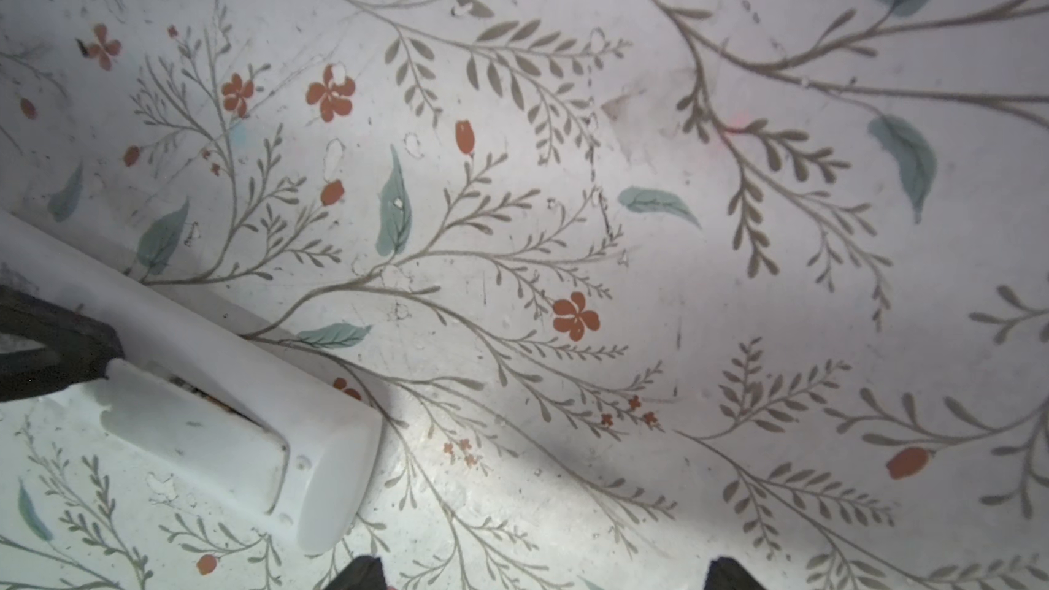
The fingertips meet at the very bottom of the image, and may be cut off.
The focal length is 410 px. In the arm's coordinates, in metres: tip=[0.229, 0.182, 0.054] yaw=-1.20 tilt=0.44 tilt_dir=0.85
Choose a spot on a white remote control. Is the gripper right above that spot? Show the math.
White remote control: at (319, 436)
Spot straight below the gripper: (569, 501)
Gap right in the picture ≈ -0.073 m
Gap up in the picture ≈ 0.023 m
Picture right, in the arm's axes = (cos(yaw), sin(yaw)) = (cos(-1.20), sin(-1.20)) = (0.362, -0.932)
Picture up, in the arm's axes = (-sin(yaw), cos(yaw)) = (0.932, 0.362)
Move = gap right * picture right + gap up * picture up = -0.073 * (0.362, -0.932) + 0.023 * (0.932, 0.362) = (-0.005, 0.076) m
Target = tip + move = (0.229, 0.182) + (-0.005, 0.076) = (0.224, 0.258) m
Length of the move = sqrt((-0.005)^2 + 0.076^2) = 0.076 m
Lined up (within 0.02 m)? 0.076 >= 0.02, so no
